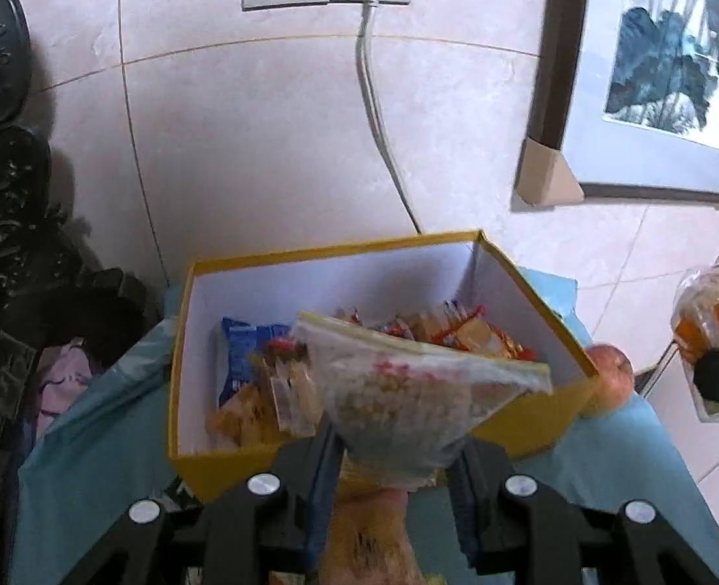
Now determine: the box at <522, 416> or point <194, 231>, which is farther from the camera? Answer: point <194, 231>
From where this photo was taken, how far away is point <400, 326>? No need to be exact. Don't use digits. Answer: forty centimetres
camera to point <80, 218> distance pls
No need to be exact. Don't use digits. Answer: thirty-nine centimetres
